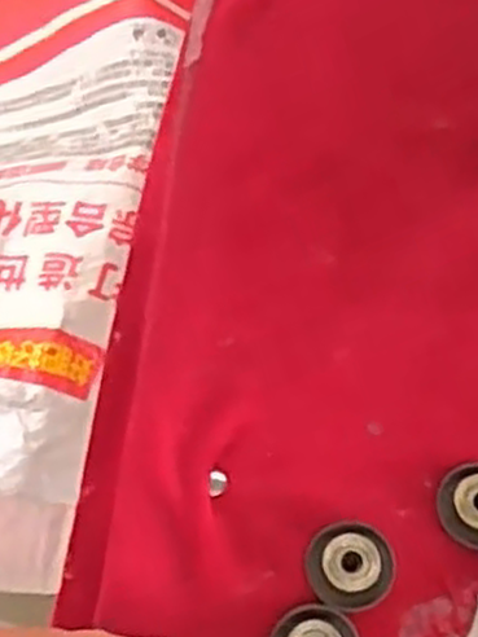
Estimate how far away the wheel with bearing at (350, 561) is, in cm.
36.7
